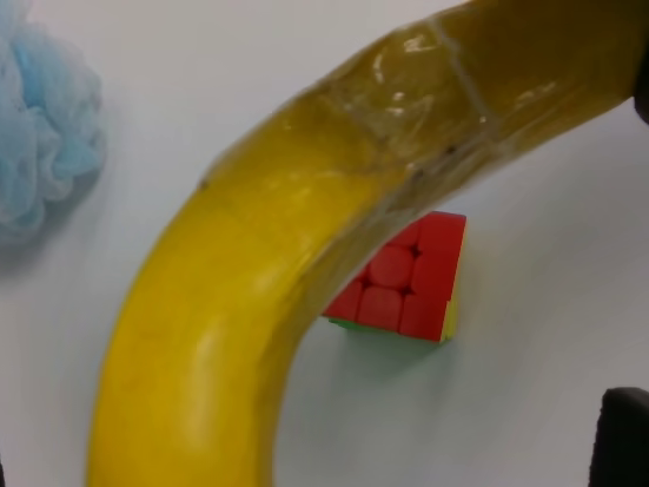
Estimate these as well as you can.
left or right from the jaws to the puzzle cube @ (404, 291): right
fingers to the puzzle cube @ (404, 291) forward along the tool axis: 18.0cm
